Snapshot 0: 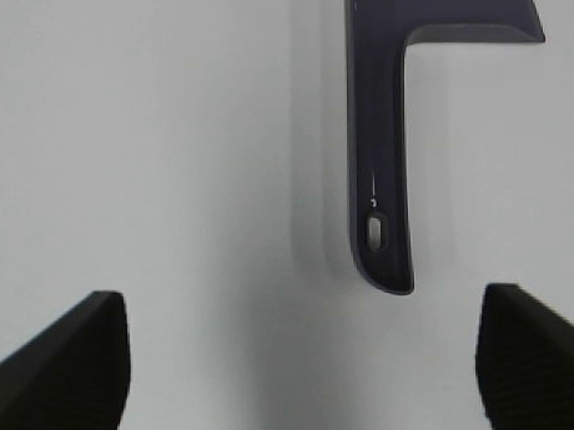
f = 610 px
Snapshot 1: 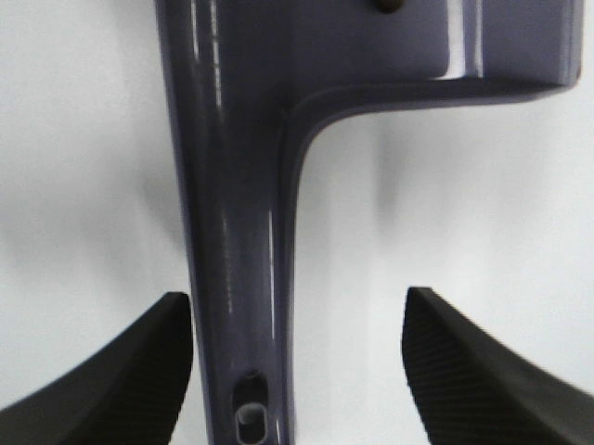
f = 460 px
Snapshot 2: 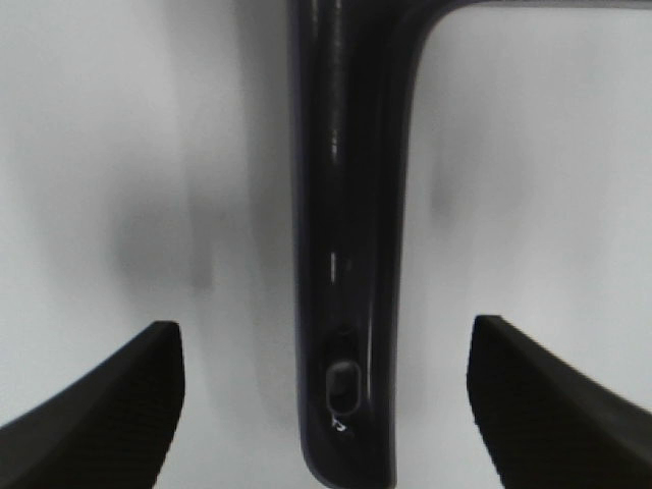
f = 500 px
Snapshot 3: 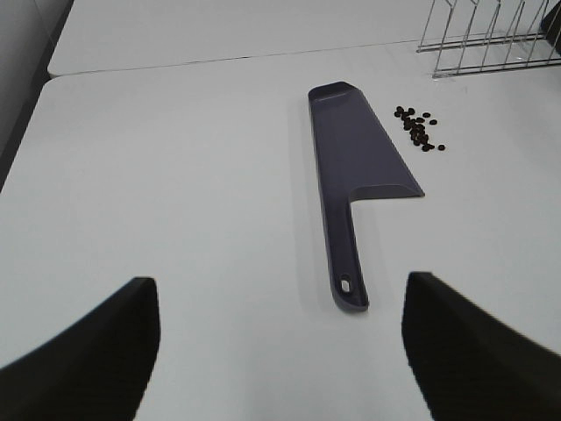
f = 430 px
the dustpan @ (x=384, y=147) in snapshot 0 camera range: 31 centimetres
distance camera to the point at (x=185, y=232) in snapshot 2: 13 centimetres
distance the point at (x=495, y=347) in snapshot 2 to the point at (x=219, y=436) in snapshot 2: 10 centimetres
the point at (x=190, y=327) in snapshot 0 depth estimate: 30 centimetres
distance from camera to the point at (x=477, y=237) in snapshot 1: 15 centimetres
